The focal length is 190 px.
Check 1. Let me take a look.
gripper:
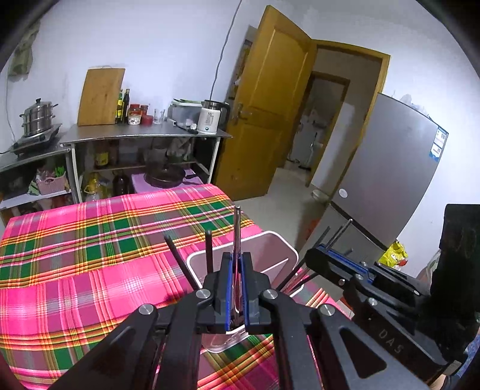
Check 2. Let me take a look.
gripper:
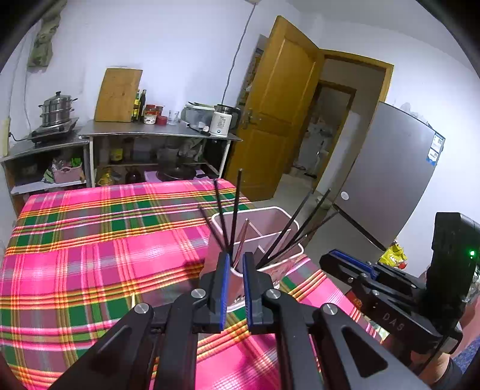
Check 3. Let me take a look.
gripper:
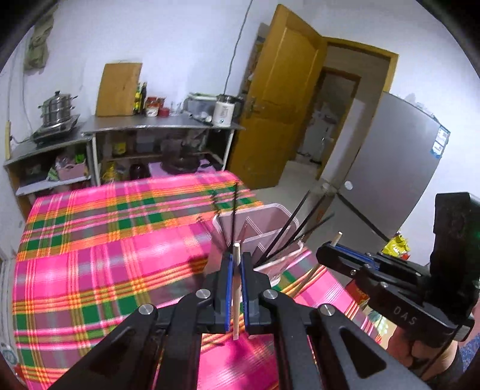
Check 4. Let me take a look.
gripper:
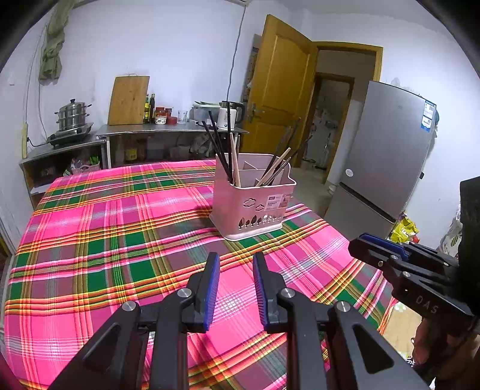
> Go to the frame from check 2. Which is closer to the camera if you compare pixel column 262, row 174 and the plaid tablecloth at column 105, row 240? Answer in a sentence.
Of the two, pixel column 262, row 174 and the plaid tablecloth at column 105, row 240, the one nearest the camera is the plaid tablecloth at column 105, row 240.
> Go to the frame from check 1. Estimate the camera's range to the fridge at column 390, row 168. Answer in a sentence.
Relative to the camera, the fridge at column 390, row 168 sits at a depth of 2.4 feet.
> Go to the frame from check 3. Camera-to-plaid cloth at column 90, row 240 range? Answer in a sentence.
The range from the camera to the plaid cloth at column 90, row 240 is 1.0 feet.
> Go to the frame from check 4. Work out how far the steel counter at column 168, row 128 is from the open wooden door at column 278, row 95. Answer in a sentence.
Taking depth into account, the steel counter at column 168, row 128 and the open wooden door at column 278, row 95 are 3.6 feet apart.
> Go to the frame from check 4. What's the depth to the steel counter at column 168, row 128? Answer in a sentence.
Seen from the camera, the steel counter at column 168, row 128 lies at a depth of 3.9 feet.
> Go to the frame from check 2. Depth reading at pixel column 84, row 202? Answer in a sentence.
Pixel column 84, row 202 appears at a camera distance of 1.2 feet.
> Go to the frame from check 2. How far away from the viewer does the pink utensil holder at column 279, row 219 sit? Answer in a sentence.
The estimated depth of the pink utensil holder at column 279, row 219 from the camera is 1.1 feet.
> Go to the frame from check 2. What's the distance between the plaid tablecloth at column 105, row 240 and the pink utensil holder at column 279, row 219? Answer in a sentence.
A string stretched from the plaid tablecloth at column 105, row 240 to the pink utensil holder at column 279, row 219 would measure 1.2 feet.
